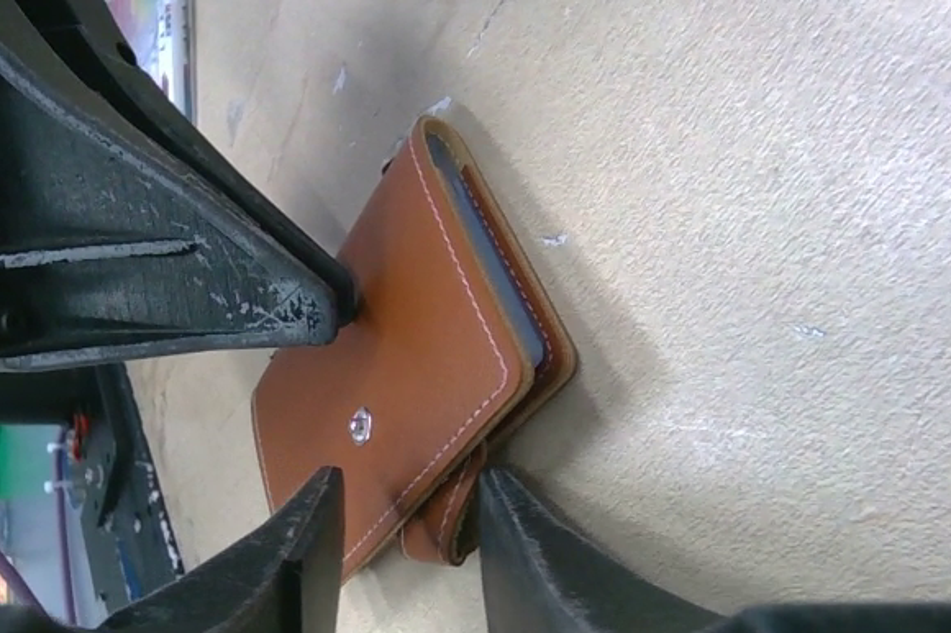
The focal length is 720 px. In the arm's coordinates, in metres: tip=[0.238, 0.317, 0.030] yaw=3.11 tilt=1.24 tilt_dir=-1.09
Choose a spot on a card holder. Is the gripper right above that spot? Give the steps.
Card holder: pixel (391, 402)
Going straight down, the gripper lands at: (413, 478)
Gap right in the image ~ -0.009 m
Gap up in the image ~ 0.017 m
Image right, in the arm's axes = (cos(yaw), sin(yaw)) = (cos(3.11), sin(3.11)) = (-1.000, 0.032)
Image up, in the arm's axes = (-sin(yaw), cos(yaw)) = (-0.032, -1.000)
Move = gap right * image right + gap up * image up = -0.009 * (-1.000, 0.032) + 0.017 * (-0.032, -1.000) = (0.008, -0.017) m
New position = tip + move = (0.238, 0.317) + (0.008, -0.017) = (0.246, 0.300) m
Distance to move = sqrt(0.008**2 + (-0.017)**2) = 0.019 m
Lined up (within 0.02 m)? 0.019 < 0.02, so yes
